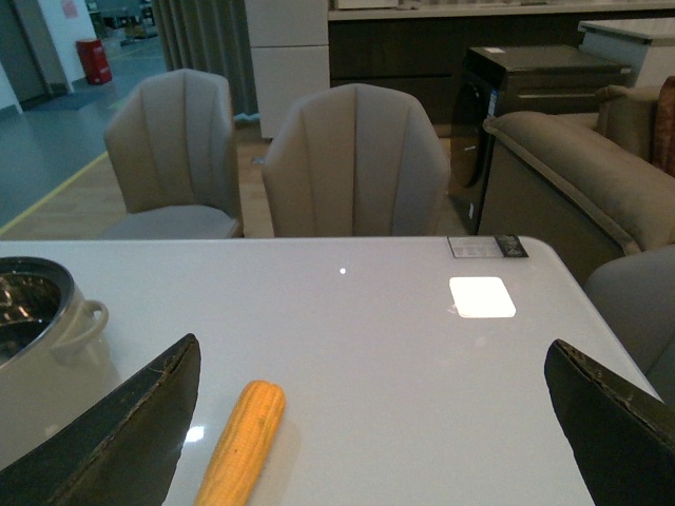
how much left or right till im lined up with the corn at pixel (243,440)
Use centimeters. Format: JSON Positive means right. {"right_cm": -9.9}
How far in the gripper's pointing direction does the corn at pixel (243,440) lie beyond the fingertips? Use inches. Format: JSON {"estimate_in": 7.2}
